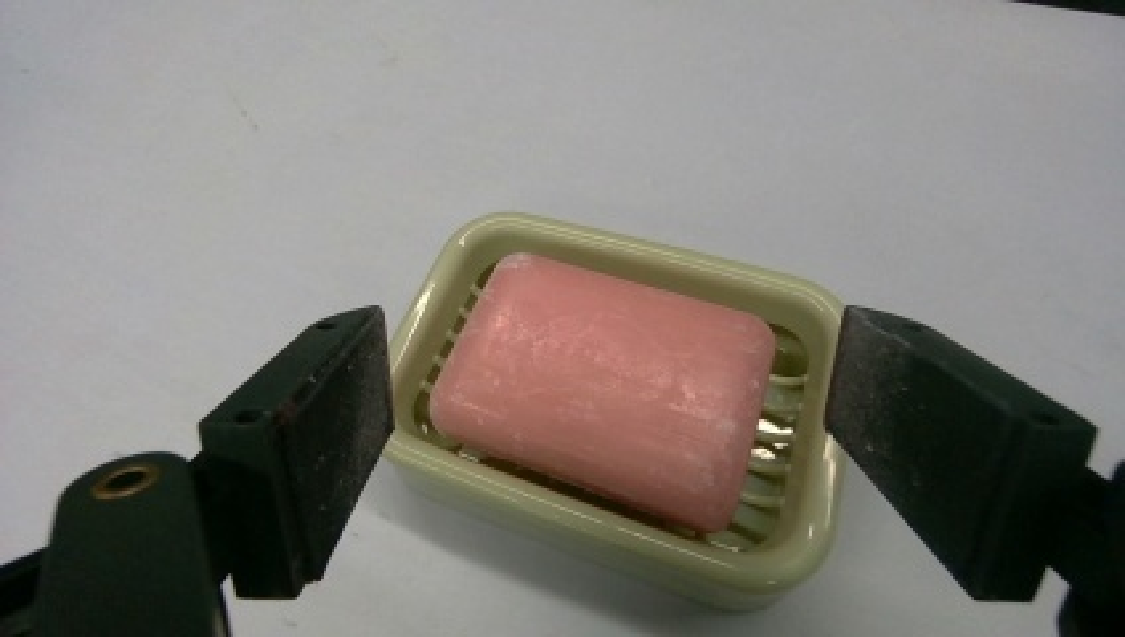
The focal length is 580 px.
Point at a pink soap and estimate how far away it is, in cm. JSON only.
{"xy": [603, 386], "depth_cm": 13.7}
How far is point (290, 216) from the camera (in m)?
0.235
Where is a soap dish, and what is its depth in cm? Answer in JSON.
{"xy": [624, 540], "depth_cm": 13.0}
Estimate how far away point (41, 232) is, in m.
0.244
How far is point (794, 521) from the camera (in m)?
0.130
